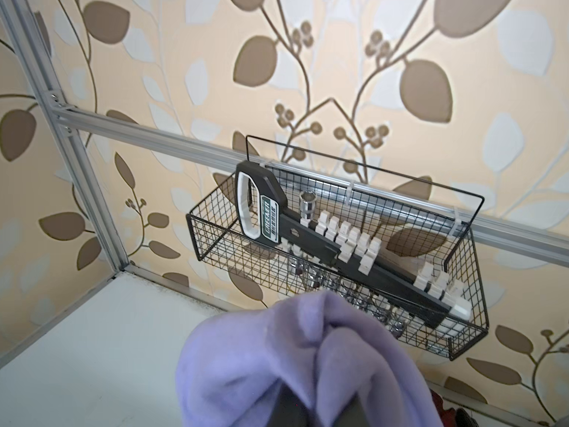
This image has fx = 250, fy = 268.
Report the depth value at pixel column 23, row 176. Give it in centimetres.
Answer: It's 59.1 cm away.
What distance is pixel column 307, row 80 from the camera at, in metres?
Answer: It's about 0.354 m away.
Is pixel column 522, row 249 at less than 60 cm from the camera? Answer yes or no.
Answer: Yes.
